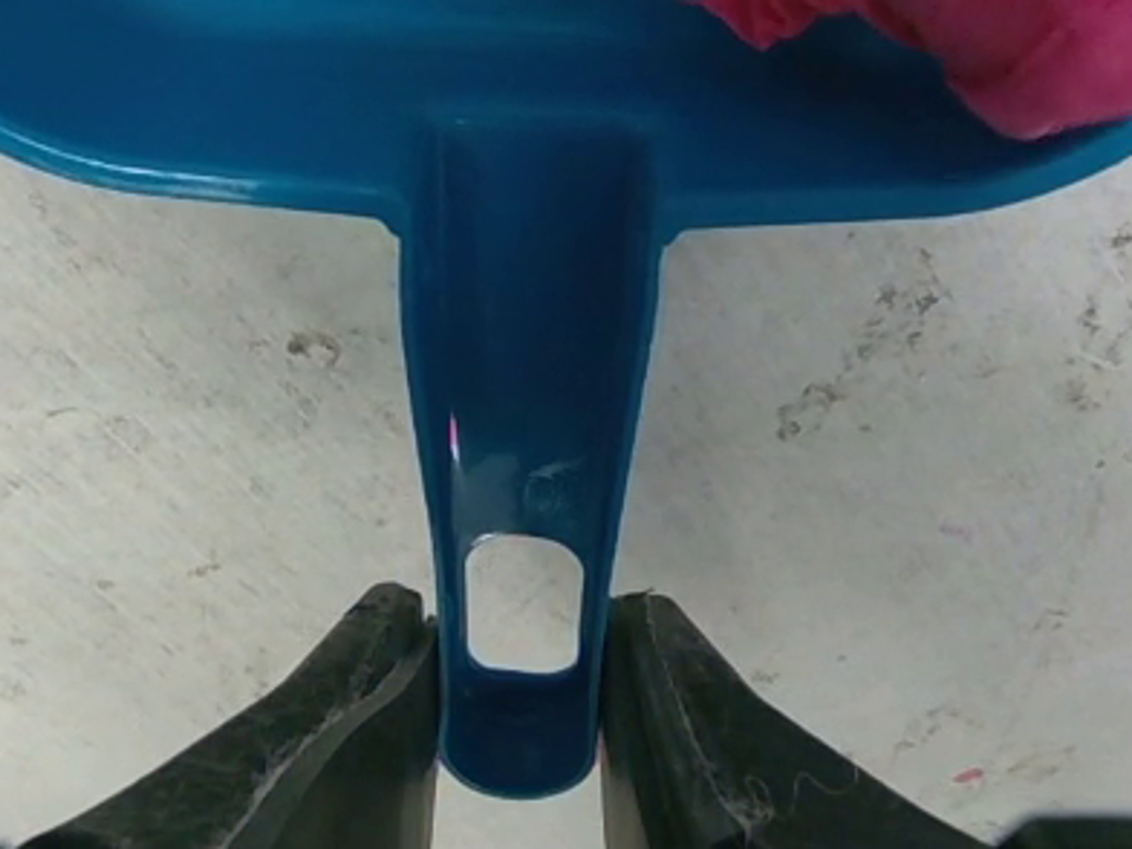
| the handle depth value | 4.2 inches |
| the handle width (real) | 0.8 inches |
